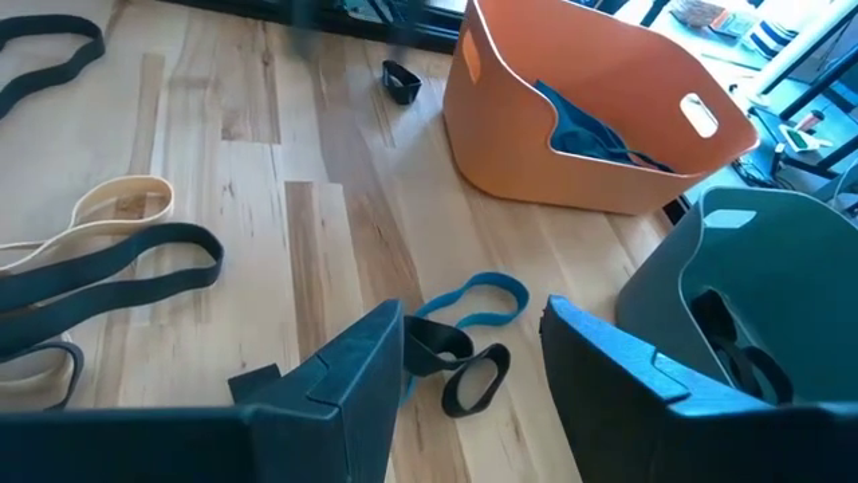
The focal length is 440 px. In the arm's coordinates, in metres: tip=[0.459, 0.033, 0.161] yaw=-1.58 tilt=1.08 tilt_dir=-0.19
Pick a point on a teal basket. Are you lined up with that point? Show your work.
Teal basket: pixel (760, 246)
Going straight down, the gripper lands at: (357, 465)
Error right in the picture ~ 0.324 m
Error up in the picture ~ 0.184 m
Picture right, in the arm's axes = (cos(yaw), sin(yaw)) = (cos(-1.58), sin(-1.58)) = (-0.009, -1.000)
Picture up, in the arm's axes = (-sin(yaw), cos(yaw)) = (1.000, -0.009)
Move = error right * picture right + error up * picture up = 0.324 * (-0.009, -1.000) + 0.184 * (1.000, -0.009) = (0.181, -0.326) m
Goal = tip + move = (0.459, 0.033) + (0.181, -0.326) = (0.640, -0.293) m
Distance to move = sqrt(0.181**2 + (-0.326)**2) = 0.373 m
Lined up (within 0.02 m)? 0.373 >= 0.02, so no
